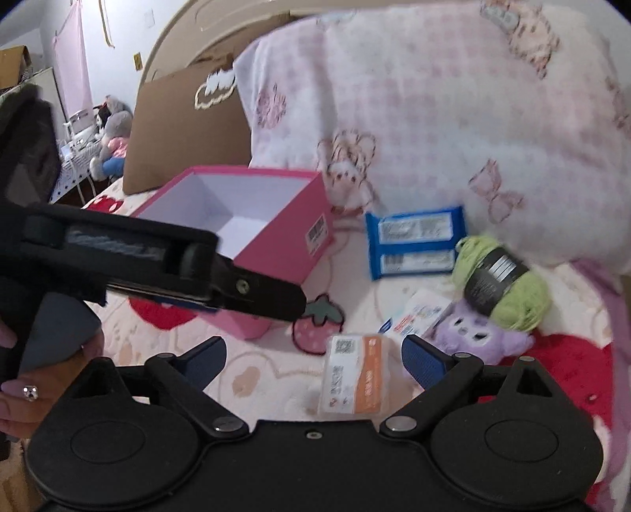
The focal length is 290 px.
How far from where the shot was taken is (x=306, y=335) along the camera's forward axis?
1.059 ft

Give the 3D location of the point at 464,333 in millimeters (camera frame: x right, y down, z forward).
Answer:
(136, 55, 238)

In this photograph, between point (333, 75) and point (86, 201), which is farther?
point (86, 201)

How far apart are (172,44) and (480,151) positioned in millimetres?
914

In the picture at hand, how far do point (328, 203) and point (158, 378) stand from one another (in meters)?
0.348

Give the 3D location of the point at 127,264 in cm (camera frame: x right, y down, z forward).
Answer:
(-4.9, -0.2, 6.6)

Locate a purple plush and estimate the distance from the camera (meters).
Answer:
(481,335), 0.229 meters

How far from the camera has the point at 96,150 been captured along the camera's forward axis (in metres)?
1.096

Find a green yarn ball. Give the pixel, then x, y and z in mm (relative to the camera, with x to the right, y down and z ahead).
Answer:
(500,284), at (177, 11, 239)

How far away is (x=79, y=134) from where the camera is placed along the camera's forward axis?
113.1 cm

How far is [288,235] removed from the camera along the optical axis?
0.330 meters

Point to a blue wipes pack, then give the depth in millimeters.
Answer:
(414, 240), 341 millimeters

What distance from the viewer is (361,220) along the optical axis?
41.6cm

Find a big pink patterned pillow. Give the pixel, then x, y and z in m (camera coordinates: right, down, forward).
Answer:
[454,118], at (0.178, -0.196, 0.306)

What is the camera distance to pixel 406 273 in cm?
35.3

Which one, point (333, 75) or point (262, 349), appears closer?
point (262, 349)

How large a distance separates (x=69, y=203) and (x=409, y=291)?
5.118ft

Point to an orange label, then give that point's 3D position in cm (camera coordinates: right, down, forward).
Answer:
[355, 377], at (3.6, 9.2, 24.4)

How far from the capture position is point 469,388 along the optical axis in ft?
0.232

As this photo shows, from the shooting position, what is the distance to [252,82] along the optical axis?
45.0 cm

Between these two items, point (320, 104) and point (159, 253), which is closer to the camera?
point (159, 253)

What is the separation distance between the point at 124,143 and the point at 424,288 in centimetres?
142.7

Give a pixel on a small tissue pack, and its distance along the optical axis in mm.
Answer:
(418, 314), 290 mm
